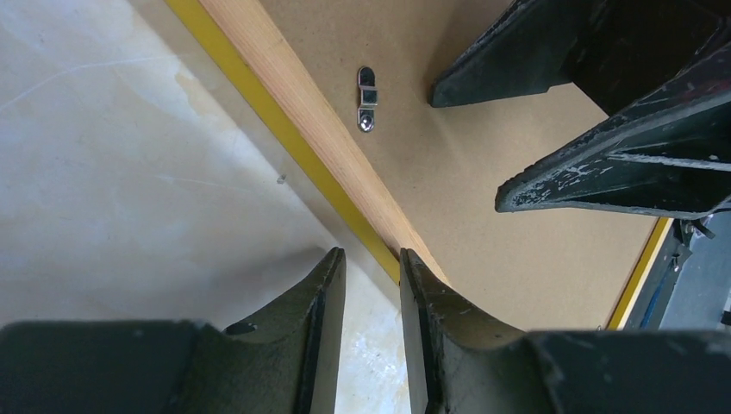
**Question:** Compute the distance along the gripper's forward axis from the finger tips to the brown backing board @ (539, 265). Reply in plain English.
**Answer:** Looks like 49 millimeters.

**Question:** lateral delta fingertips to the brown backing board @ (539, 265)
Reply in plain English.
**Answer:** About 112 millimeters right.

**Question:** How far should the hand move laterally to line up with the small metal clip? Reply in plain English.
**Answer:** 2 millimeters left, approximately.

